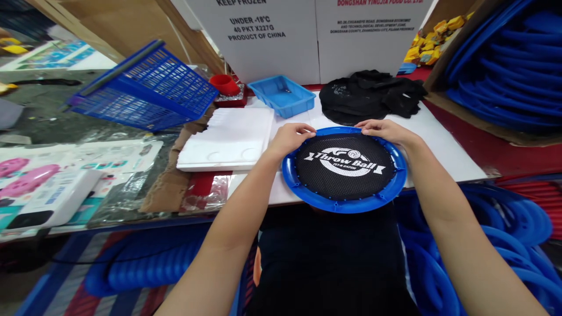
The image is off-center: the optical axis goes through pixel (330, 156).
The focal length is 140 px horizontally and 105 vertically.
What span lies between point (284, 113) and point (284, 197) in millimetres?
312

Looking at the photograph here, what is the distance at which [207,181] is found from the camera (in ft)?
1.113

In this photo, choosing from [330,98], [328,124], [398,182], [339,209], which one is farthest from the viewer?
[330,98]

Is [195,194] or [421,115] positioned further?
[421,115]

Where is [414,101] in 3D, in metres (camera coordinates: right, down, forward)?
(0.293, -0.252, 0.492)

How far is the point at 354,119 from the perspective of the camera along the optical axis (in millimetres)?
439

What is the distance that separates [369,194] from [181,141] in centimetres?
46.1

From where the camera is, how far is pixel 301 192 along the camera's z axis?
303 mm

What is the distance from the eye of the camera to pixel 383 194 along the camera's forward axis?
1.007ft

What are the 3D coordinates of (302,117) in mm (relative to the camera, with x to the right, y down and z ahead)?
(-88, -164, 453)

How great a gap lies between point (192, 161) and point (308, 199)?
0.916 feet

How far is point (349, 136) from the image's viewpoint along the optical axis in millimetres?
387

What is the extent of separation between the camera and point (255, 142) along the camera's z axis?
347 mm

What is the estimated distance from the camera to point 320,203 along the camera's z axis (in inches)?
11.63

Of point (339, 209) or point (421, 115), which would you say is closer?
point (339, 209)

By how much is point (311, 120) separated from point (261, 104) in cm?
19.3

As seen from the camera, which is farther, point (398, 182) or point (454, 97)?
point (454, 97)

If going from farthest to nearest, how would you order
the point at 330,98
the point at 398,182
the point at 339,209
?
1. the point at 330,98
2. the point at 398,182
3. the point at 339,209

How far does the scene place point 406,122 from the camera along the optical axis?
1.503ft

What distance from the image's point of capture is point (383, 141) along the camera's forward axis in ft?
1.276

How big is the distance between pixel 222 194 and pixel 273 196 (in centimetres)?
11.5

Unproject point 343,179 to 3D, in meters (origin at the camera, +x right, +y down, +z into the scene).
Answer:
(0.030, 0.068, 0.318)

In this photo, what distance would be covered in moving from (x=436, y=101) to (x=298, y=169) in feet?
1.846
